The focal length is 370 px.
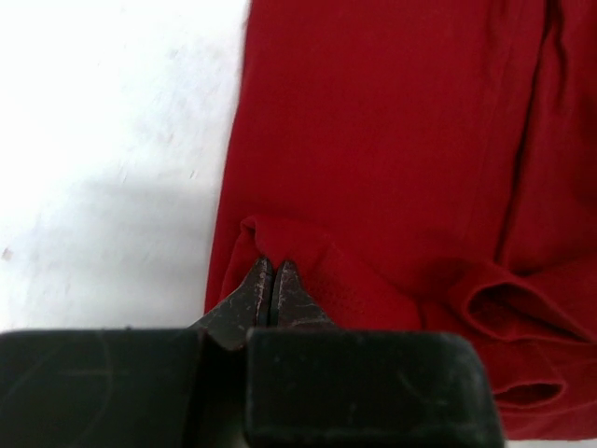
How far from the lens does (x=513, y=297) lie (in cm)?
16.8

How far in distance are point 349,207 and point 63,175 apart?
129 mm

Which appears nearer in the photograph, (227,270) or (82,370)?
(82,370)

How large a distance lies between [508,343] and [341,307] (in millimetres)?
78

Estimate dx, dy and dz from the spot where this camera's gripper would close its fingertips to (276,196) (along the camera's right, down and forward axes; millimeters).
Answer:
(-1, -31, 17)

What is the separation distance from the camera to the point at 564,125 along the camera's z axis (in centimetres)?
17.6

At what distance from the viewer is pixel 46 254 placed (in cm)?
16.2

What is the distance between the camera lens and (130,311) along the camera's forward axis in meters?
0.166

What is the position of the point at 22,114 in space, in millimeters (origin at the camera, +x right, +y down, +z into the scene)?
(-118, -50, 160)

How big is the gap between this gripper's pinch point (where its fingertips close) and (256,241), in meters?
0.015

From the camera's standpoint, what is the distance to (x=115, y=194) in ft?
0.539

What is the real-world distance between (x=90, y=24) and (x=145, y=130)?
5.2 cm

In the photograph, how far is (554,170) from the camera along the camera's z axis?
17.5 cm

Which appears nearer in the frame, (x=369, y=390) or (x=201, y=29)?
(x=369, y=390)

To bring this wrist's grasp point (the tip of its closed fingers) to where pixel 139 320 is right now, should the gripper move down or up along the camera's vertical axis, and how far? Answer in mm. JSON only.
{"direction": "down", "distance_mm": 26}

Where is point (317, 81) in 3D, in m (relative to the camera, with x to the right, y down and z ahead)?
(0.012, -0.067, 0.168)

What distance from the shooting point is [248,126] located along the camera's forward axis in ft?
0.545

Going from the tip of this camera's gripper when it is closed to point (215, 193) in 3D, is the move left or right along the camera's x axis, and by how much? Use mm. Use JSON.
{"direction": "left", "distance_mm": 30}

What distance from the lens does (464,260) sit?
16.9 cm

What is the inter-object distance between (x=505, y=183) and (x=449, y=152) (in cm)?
3.2

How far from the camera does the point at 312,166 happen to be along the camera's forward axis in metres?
0.167

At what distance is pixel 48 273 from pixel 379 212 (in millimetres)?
152

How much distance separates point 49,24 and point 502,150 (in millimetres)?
216

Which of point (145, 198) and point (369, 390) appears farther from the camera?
point (145, 198)

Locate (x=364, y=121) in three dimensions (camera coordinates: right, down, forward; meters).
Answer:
(0.034, -0.049, 0.170)
